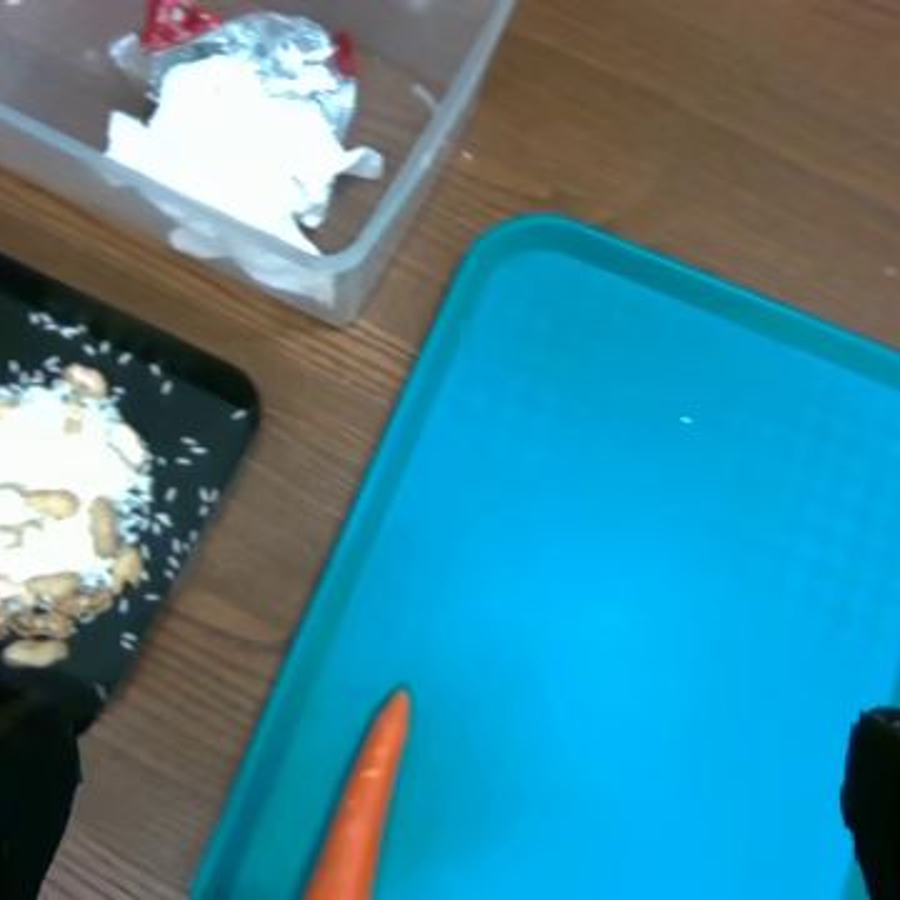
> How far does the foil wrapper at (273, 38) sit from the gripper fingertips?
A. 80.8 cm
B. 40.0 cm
B. 40.0 cm
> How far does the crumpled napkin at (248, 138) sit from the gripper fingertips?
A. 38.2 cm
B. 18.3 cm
A. 38.2 cm
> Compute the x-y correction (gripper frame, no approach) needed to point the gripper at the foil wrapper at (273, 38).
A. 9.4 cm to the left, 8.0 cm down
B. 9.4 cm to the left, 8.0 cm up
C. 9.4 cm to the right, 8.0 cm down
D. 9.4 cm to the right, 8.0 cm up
B. 9.4 cm to the left, 8.0 cm up
